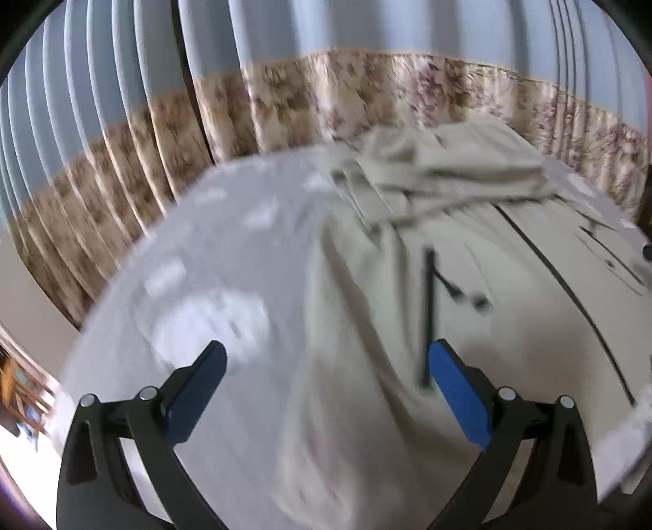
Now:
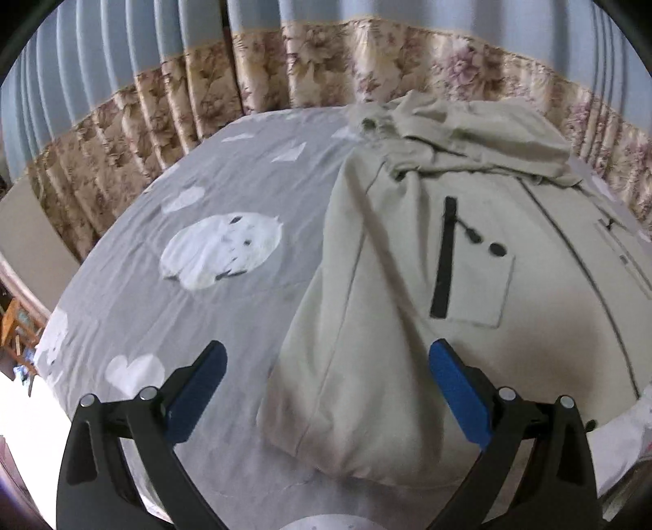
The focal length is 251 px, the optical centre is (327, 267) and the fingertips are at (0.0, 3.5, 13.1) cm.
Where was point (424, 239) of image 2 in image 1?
[405, 304]
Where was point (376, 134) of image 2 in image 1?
[347, 187]
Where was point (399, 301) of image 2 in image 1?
[384, 378]
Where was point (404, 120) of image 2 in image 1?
[374, 169]
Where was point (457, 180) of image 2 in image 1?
[434, 224]
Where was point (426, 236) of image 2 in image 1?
[406, 299]
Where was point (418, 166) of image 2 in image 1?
[393, 217]
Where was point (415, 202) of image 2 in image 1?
[393, 265]
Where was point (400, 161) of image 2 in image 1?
[374, 215]
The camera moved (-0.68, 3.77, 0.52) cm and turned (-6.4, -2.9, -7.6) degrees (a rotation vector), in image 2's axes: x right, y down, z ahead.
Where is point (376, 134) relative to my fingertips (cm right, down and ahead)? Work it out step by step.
Same point in image 1: (347, 187)
Lens distortion: too large to triangulate
Depth by eye ≈ 27.3 cm
Right of the camera ≈ 6.0 cm
Down from the camera ≈ -16.4 cm
From the fingertips = (right, down, depth) - fingertips = (6.0, -16.4, 27.3) - (0.0, 3.5, 13.1) = (6.0, -19.9, 14.2) cm
Is that point where the fingertips would close? no
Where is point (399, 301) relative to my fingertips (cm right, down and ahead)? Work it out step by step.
Same point in image 1: (384, 378)
Lens distortion: too large to triangulate
Depth by eye ≈ 14.0 cm
Right of the camera ≈ 4.2 cm
Down from the camera ≈ 1.9 cm
From the fingertips = (right, down, depth) - fingertips = (4.2, 1.9, 14.0) - (0.0, 3.5, 13.1) = (4.2, -1.6, 0.9) cm
Is that point where the fingertips would close? maybe
